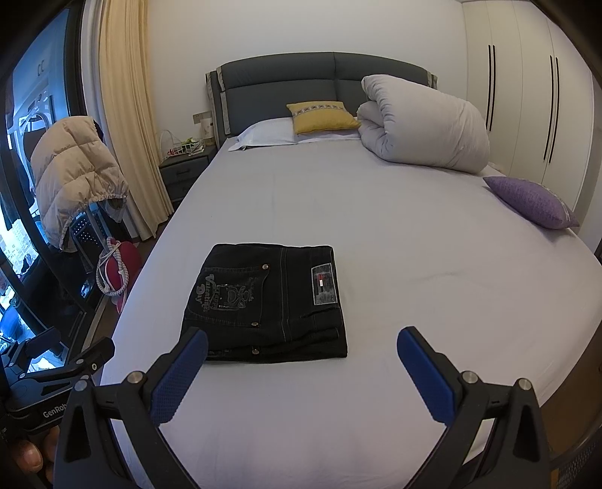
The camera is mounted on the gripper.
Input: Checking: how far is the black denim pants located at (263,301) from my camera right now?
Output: 343 mm.
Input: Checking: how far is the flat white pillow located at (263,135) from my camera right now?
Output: 1273 mm.
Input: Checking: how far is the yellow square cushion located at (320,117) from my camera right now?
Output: 1229 mm.
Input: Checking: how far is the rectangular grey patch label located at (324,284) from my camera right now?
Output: 367 mm.
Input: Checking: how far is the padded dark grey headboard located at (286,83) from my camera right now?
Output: 1401 mm.
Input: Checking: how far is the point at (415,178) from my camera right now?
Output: 801 mm.
